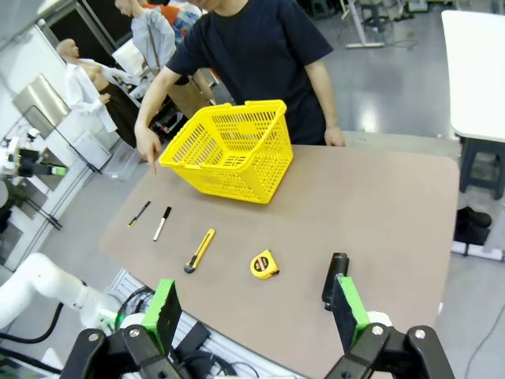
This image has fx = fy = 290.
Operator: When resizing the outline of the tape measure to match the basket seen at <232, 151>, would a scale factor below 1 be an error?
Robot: yes
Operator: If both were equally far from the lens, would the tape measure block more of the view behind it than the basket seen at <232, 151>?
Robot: no
